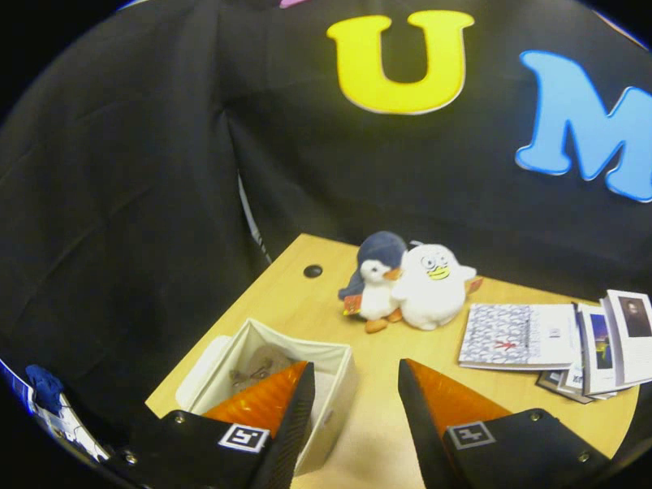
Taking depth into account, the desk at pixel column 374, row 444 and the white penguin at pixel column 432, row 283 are 0.37 m apart.
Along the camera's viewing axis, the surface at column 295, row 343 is 0.40 m out.
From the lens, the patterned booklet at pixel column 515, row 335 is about 0.40 m away.
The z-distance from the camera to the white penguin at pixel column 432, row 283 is 0.48 m.
